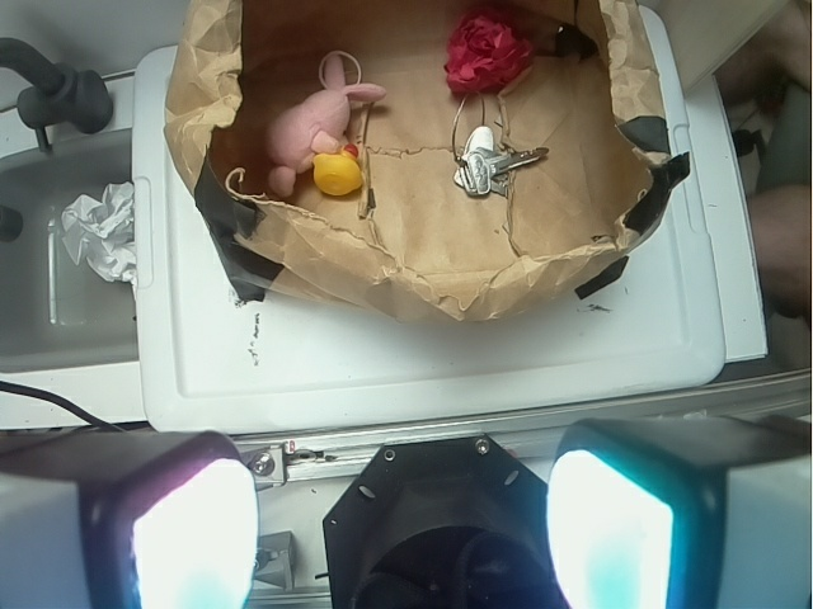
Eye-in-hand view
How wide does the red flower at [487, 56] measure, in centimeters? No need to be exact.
5 cm
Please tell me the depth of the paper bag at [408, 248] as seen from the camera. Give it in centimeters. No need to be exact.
29 cm
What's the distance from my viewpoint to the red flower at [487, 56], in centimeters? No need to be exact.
27 cm
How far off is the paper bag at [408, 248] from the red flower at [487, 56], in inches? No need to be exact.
5 in
